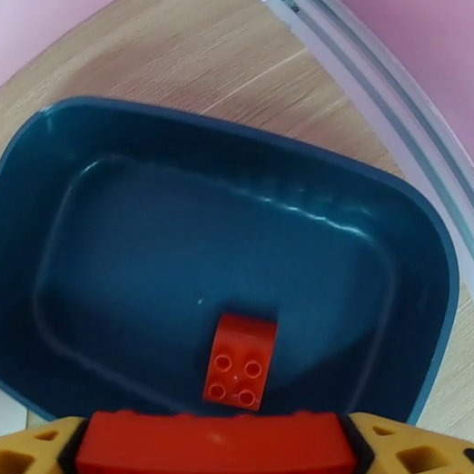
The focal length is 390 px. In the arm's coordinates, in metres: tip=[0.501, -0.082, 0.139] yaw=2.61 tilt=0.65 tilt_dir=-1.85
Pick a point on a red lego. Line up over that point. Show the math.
Red lego: pixel (216, 446)
Going straight down, the gripper lands at: (218, 440)
Gap right in the picture: about 0.002 m
Gap up in the picture: about 0.005 m
Picture right, in the arm's axes = (cos(yaw), sin(yaw)) = (cos(2.61), sin(2.61)) = (-0.862, 0.507)
Picture up, in the arm's axes = (-sin(yaw), cos(yaw)) = (-0.507, -0.862)
Move = gap right * picture right + gap up * picture up = 0.002 * (-0.862, 0.507) + 0.005 * (-0.507, -0.862) = (-0.004, -0.003) m
New position = tip + move = (0.501, -0.082) + (-0.004, -0.003) = (0.497, -0.085) m
Length of the move = sqrt((-0.004)^2 + (-0.003)^2) = 0.005 m
Lined up already (within 0.02 m)? 0.005 < 0.02, so yes
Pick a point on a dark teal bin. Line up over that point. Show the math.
Dark teal bin: pixel (16, 263)
Going straight down, the gripper lands at: (218, 440)
Gap right in the picture: about -0.144 m
Gap up in the picture: about 0.059 m
Picture right, in the arm's axes = (cos(yaw), sin(yaw)) = (cos(2.61), sin(2.61)) = (-0.862, 0.507)
Picture up, in the arm's axes = (-sin(yaw), cos(yaw)) = (-0.507, -0.862)
Move = gap right * picture right + gap up * picture up = -0.144 * (-0.862, 0.507) + 0.059 * (-0.507, -0.862) = (0.094, -0.124) m
New position = tip + move = (0.501, -0.082) + (0.094, -0.124) = (0.595, -0.206) m
Length of the move = sqrt(0.094^2 + (-0.124)^2) = 0.156 m
Lined up already (within 0.02 m)? 0.156 >= 0.02, so no
